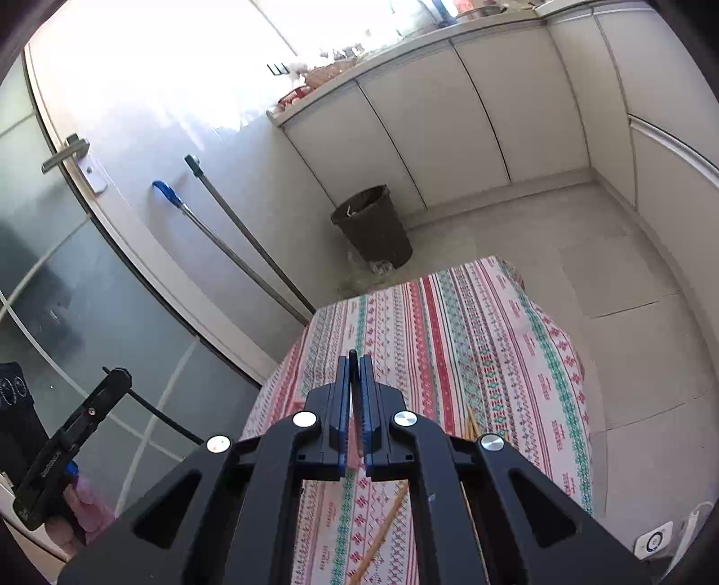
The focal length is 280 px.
The spot at <230, 294> — depth? Round it.
The spot at <230, 294> sits about 72 cm away.
distance from camera to the spot at <141, 301>? Round it.
Its depth is about 44 cm.
what is distance of the spot at <295, 137> to the camera
Round it.
Estimated at 107 cm.
Work out how far the spot at <140, 407> is from the camera's viewpoint. Round it.
Estimated at 37 cm.
Looking at this photo, would you say the spot at <427, 363> is nearer to the camera than the spot at <237, 340>?
Yep.
what is distance of the spot at <343, 116> to the camera
Round it.
That's 95 cm.
